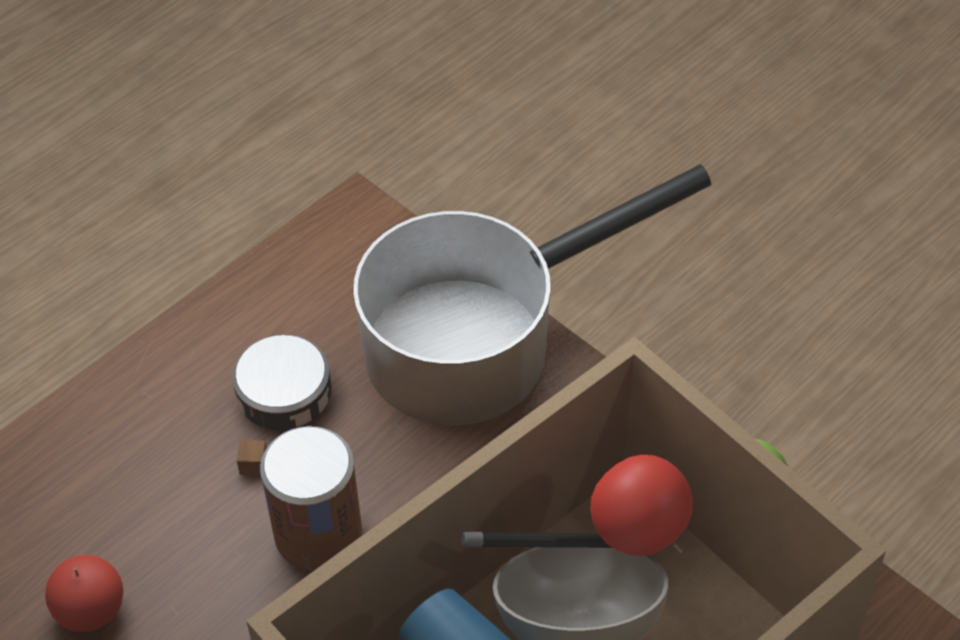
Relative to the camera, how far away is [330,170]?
102.46 inches

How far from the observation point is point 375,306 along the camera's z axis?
1598mm

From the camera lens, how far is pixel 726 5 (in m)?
2.813

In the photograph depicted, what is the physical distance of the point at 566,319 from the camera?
7.948ft

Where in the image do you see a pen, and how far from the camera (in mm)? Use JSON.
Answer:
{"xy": [533, 540], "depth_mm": 1321}

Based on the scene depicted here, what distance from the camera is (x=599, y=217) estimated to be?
155.0cm

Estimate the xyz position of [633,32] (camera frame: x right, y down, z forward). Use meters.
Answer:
(0.243, -0.455, 2.777)

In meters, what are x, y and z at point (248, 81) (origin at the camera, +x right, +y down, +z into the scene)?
(-0.359, -0.370, 2.722)

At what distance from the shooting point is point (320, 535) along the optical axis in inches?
55.41

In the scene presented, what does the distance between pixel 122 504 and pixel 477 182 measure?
118.3cm

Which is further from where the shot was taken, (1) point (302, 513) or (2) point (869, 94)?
(2) point (869, 94)

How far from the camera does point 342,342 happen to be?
160.1cm

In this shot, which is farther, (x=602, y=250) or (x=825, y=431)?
(x=602, y=250)

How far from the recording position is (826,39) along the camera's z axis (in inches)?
108.70

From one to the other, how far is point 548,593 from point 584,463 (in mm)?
131

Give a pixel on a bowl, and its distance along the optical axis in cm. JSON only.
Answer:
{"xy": [580, 594], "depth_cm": 135.7}

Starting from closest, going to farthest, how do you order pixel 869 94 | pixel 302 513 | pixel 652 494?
1. pixel 652 494
2. pixel 302 513
3. pixel 869 94

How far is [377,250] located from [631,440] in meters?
0.286

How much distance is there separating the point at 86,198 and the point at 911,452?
4.026ft
